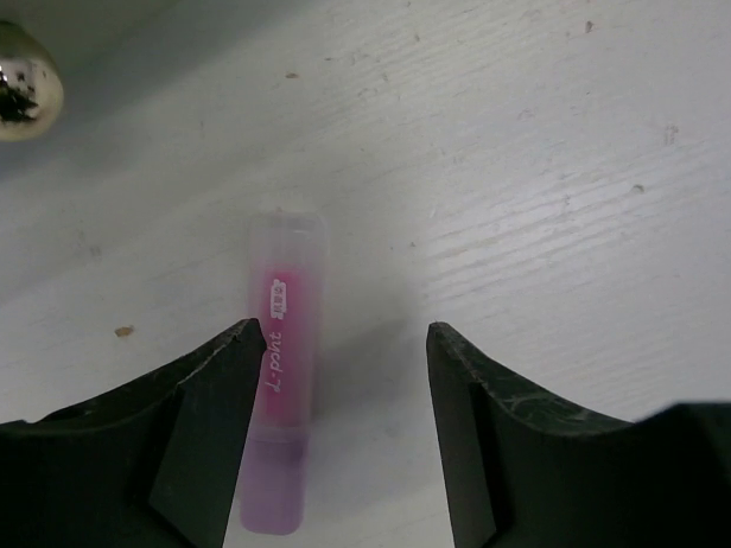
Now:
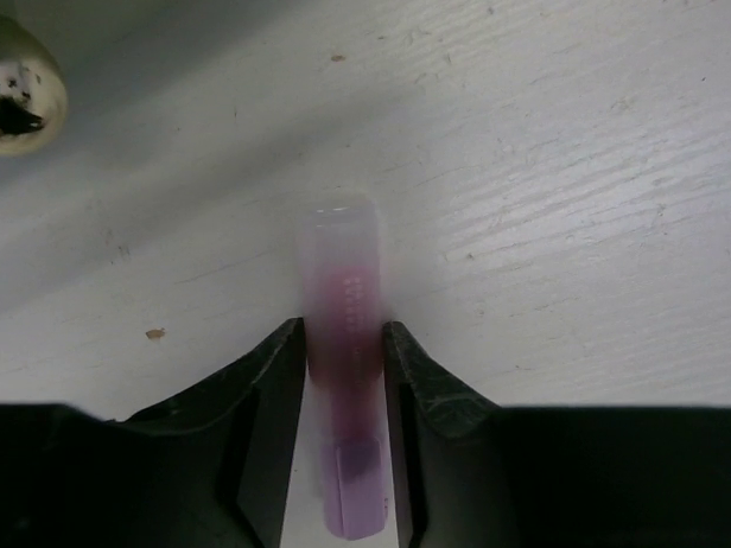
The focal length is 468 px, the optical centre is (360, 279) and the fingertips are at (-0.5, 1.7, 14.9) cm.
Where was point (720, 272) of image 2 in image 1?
[620, 251]
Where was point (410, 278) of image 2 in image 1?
[358, 267]
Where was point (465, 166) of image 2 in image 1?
[404, 166]
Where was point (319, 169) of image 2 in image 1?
[276, 172]
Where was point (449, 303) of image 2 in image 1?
[395, 288]
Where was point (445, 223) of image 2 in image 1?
[388, 215]
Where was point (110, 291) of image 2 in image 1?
[81, 291]
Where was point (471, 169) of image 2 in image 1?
[409, 167]
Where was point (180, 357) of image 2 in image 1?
[148, 354]
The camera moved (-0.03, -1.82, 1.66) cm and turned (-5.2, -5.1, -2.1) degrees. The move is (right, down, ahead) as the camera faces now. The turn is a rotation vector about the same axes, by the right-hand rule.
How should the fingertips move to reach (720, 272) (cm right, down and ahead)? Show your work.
Match in image 1: (620, 251)
Lens distortion: small
With the camera's turn undone = (620, 251) rotated by (5.2, 5.1, 2.1) degrees = (682, 216)
Disparity in y = 216 - 272 = -56 px
Pixels from centre = 216 - 279 = -63 px
Depth = (focal length * move down - pixels from centre * move ahead) / disparity = (468 * (-1.82) - (-63) * 1.66) / (-56) = (-851.76 - (-104.58)) / (-56) = -747.18 / (-56) = 13.3 cm
Right of the camera ~ 10.4 cm
Down from the camera ~ -0.2 cm
Offset = (right, down, depth) - fingertips = (10.4, -0.2, 13.3) - (-0.5, 1.7, 14.9) = (10.9, -1.9, -1.6) cm
Between the fingers? no
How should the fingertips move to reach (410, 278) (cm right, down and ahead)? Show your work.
Match in image 1: (358, 267)
Lens distortion: small
With the camera's turn undone = (358, 267) rotated by (5.2, 5.1, 2.1) degrees = (401, 225)
Disparity in y = 225 - 278 = -53 px
Pixels from centre = 225 - 279 = -54 px
Depth = (focal length * move down - pixels from centre * move ahead) / disparity = (468 * (-1.82) - (-54) * 1.66) / (-53) = (-851.76 - (-89.64)) / (-53) = -762.12 / (-53) = 14.4 cm
Right of the camera = (x - centre x) * depth / focal length = (410 - 360) * 14.4 / 468 = 1.5 cm
Down from the camera = (y - centre y) * depth / focal length = (278 - 279) * 14.4 / 468 = 0.0 cm
Offset = (right, down, depth) - fingertips = (1.5, 0.0, 14.4) - (-0.5, 1.7, 14.9) = (2.0, -1.7, -0.5) cm
Between the fingers? maybe
